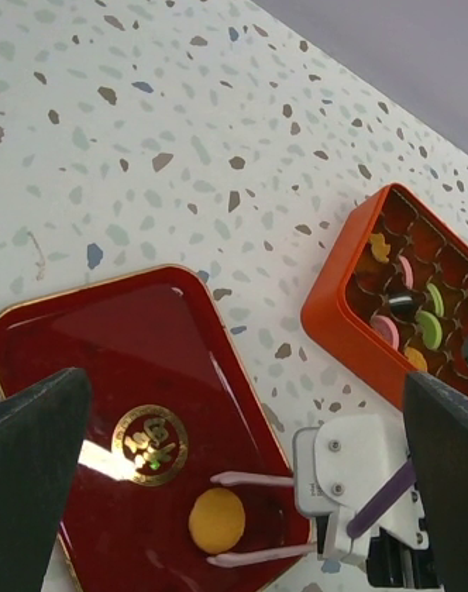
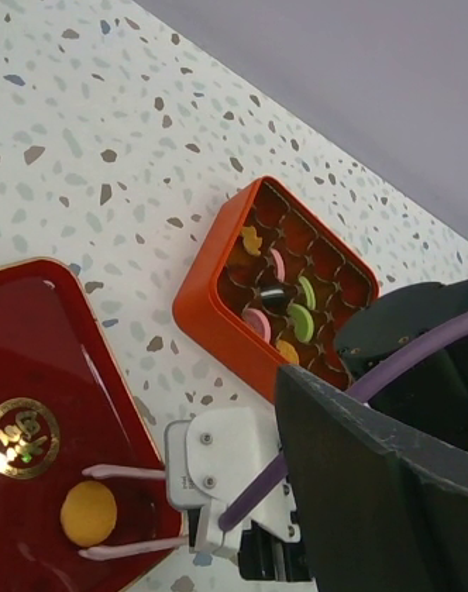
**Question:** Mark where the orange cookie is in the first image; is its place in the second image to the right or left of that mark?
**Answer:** left

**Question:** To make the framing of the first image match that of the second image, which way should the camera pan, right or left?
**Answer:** right

